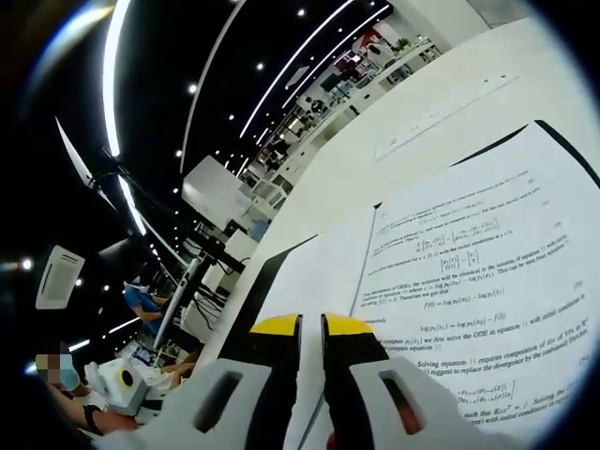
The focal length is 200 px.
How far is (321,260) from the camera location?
232 mm

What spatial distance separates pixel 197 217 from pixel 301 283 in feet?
17.871

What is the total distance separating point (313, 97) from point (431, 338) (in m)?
6.210

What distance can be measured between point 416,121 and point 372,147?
4.33 inches

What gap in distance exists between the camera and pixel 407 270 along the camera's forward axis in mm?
118

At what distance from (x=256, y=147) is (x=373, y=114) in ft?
17.381

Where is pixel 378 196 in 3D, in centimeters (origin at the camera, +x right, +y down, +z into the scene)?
(8.6, -4.0, 22.8)

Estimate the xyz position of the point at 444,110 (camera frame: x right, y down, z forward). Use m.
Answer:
(0.209, -0.182, 0.206)

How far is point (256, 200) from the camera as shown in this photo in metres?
3.478

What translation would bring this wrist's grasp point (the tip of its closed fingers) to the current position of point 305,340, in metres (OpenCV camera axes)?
(-0.006, 0.036, 0.030)

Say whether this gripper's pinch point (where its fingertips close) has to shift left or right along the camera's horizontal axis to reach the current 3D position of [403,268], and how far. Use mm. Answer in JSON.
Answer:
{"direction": "right", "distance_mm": 61}

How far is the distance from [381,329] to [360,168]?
29.3 cm

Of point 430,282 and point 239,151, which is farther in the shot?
point 239,151

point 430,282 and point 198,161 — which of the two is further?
point 198,161

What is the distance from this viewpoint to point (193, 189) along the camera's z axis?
13.142ft

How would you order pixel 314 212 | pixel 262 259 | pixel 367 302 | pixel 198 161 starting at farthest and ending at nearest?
pixel 198 161 > pixel 262 259 > pixel 314 212 > pixel 367 302

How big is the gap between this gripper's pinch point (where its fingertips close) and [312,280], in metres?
0.090

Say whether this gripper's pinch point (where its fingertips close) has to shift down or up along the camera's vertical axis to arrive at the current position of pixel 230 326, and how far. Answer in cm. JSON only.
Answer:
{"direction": "down", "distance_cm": 13.8}

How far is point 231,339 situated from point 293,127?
578.9 centimetres

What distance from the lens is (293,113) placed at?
509.5 cm

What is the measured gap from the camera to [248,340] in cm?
7.5

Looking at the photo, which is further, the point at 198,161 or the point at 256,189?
the point at 198,161

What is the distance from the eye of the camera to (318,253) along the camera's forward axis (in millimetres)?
251

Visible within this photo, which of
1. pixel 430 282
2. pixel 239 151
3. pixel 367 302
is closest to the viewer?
pixel 430 282

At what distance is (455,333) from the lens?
65 millimetres

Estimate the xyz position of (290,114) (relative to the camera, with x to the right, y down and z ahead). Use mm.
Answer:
(-504, -3346, 5087)

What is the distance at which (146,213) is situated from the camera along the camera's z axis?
36.5 cm
